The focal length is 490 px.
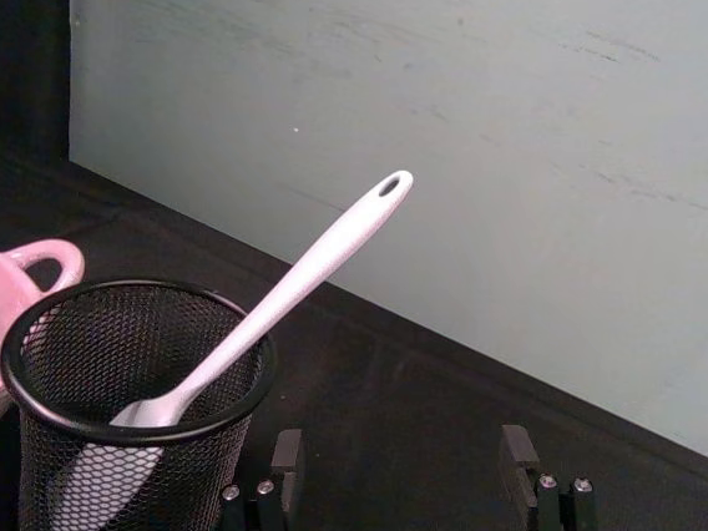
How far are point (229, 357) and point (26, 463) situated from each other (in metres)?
0.075

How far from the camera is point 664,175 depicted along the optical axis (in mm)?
597

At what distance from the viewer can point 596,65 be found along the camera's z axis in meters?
0.580

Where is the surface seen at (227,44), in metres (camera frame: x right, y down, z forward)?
(-0.187, -0.327, 0.725)

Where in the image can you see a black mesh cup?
[207, 486]

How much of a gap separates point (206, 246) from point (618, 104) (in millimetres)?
512

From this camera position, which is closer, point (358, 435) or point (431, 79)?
point (358, 435)

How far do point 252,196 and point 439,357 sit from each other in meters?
0.504

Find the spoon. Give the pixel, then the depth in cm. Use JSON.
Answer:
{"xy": [282, 304], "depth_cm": 19.4}

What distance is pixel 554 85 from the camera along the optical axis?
60.3 cm

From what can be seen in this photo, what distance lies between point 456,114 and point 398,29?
0.442ft

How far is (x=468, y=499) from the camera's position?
0.985 feet

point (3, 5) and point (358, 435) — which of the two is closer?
point (358, 435)

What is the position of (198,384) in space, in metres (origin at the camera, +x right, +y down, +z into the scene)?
(-0.064, 0.049, 0.203)

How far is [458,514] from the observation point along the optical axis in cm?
29.0

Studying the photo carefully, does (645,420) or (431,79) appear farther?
(645,420)

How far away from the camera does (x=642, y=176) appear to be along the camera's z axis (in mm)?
606

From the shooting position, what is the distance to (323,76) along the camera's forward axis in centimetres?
69.6

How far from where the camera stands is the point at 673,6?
0.535 meters
